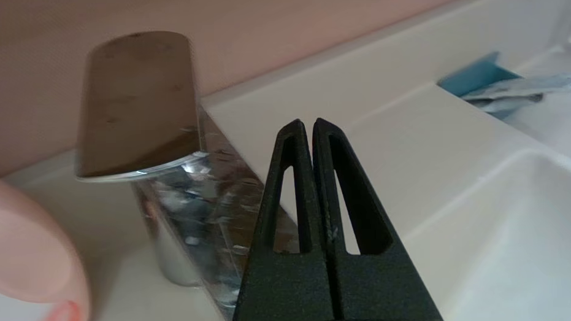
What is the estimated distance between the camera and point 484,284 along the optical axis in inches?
14.16

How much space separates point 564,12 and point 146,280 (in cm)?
56.6

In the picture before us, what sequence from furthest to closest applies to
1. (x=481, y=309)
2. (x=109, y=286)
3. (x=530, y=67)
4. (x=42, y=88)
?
(x=530, y=67)
(x=481, y=309)
(x=109, y=286)
(x=42, y=88)

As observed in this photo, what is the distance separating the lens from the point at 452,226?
30.3 cm

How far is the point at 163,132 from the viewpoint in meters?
0.12

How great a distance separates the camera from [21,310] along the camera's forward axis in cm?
19.6

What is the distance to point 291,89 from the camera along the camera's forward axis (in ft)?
0.98

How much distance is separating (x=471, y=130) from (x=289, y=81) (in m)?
0.17

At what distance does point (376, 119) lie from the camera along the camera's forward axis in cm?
37.1

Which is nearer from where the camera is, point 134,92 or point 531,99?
point 134,92

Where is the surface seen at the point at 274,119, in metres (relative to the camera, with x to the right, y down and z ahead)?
(-0.009, -0.032, 0.309)

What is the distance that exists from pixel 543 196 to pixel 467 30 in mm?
168

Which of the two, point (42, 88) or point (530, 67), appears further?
point (530, 67)

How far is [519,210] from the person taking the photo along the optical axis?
0.35m

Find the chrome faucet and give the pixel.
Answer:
(144,102)

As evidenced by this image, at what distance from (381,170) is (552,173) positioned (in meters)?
0.14

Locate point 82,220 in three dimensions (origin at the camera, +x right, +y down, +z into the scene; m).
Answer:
(-0.131, 0.038, 0.252)

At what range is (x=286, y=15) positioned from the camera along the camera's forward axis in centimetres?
27.6
